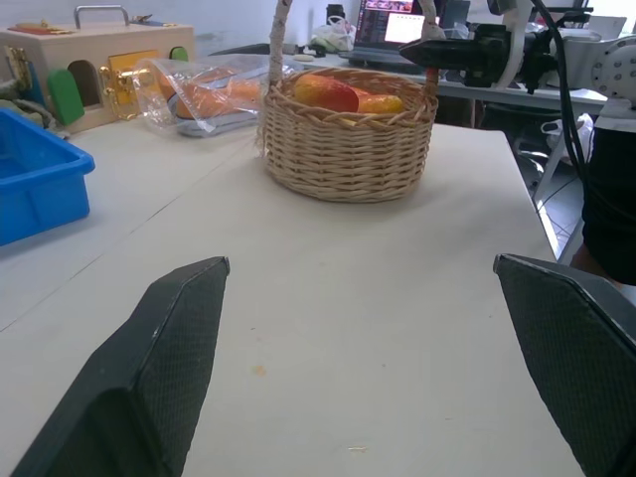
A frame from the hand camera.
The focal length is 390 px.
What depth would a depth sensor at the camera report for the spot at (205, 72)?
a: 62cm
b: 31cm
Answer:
a: 62cm
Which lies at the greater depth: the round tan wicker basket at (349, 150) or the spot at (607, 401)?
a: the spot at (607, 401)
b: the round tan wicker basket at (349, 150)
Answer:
b: the round tan wicker basket at (349, 150)
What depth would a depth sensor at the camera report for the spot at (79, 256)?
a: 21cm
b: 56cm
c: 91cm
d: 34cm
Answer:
d: 34cm
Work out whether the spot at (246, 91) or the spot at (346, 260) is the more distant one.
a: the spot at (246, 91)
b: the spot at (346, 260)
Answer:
a: the spot at (246, 91)
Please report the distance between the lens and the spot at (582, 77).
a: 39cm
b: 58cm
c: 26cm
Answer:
a: 39cm
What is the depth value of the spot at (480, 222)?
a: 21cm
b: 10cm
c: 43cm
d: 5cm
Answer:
c: 43cm
